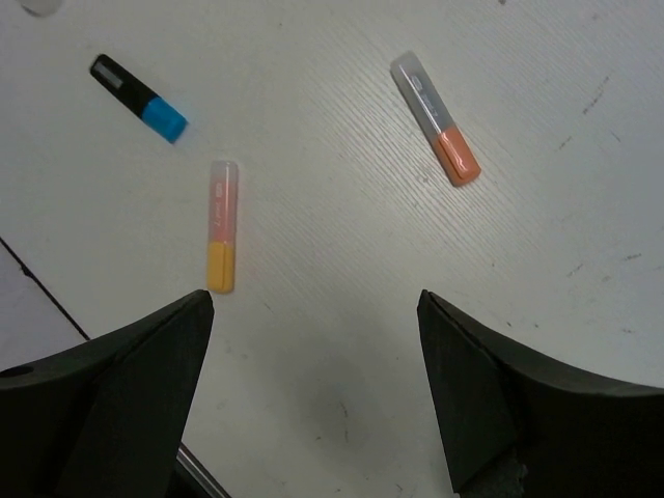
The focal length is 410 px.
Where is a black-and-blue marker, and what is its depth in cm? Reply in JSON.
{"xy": [140, 99], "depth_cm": 36.4}
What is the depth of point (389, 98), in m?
0.347
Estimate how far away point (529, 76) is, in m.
0.330
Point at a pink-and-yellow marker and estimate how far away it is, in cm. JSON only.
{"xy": [220, 239], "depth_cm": 36.1}
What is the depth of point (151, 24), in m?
0.374
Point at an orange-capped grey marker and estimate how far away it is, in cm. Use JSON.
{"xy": [436, 118], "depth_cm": 32.9}
